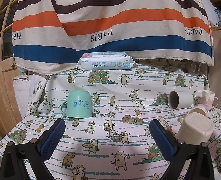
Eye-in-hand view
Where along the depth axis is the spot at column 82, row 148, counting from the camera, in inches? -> about 7.8in
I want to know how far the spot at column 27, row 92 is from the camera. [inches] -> about 13.5in
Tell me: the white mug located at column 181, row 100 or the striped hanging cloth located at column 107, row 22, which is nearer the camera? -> the white mug
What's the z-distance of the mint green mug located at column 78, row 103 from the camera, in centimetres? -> about 30.3cm
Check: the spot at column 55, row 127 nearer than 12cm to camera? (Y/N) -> Y
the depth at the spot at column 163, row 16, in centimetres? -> about 31.7cm
